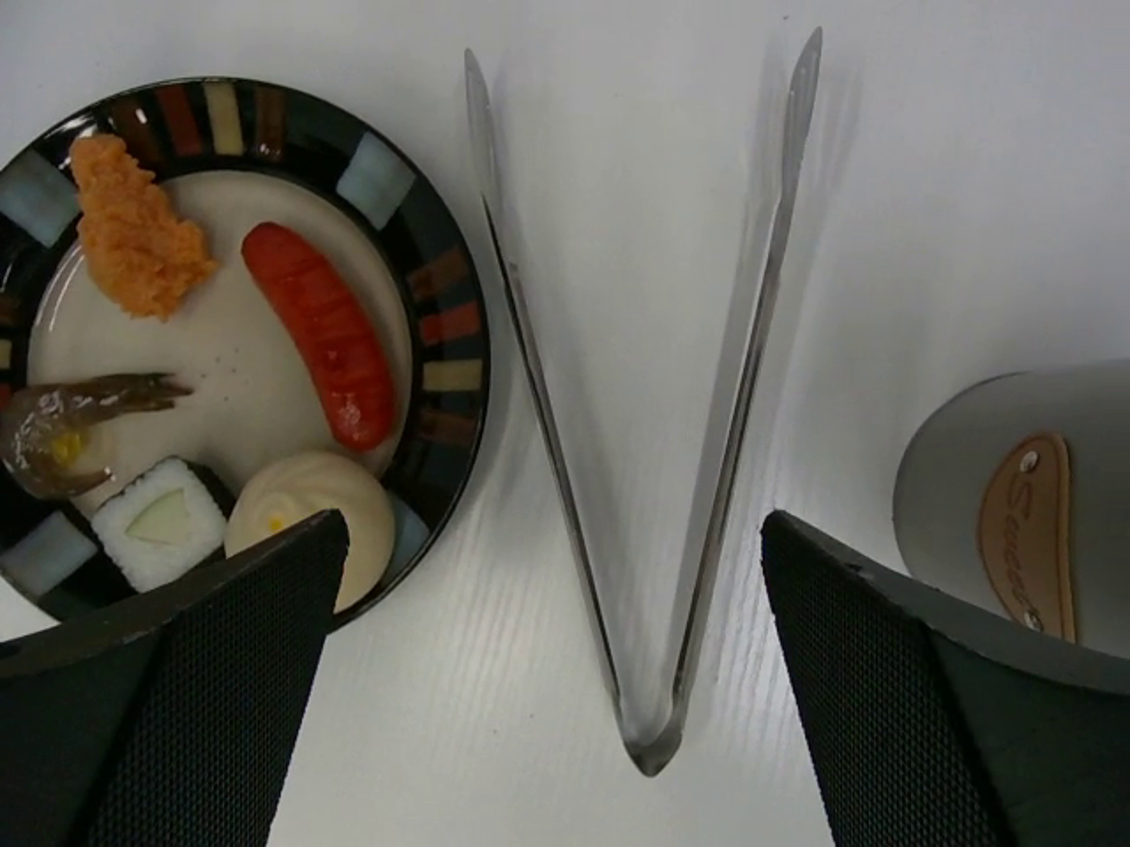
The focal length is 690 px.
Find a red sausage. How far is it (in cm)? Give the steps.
Position in the image: (301, 283)
Edges: (272, 223), (383, 440)
Apparent size = √((383 - 272)² + (440 - 223)²) = 244 px
True size ≈ 9.2 cm
Distance from the camera = focal length · true size / apparent size = 690 · 9.2 / 244 = 26.0 cm
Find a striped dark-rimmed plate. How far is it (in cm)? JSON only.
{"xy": [244, 150], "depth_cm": 27.0}
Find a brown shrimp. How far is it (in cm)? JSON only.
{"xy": [41, 413], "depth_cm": 26.9}
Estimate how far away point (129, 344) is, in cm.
27.8
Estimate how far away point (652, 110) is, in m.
0.276
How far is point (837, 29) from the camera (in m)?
0.271
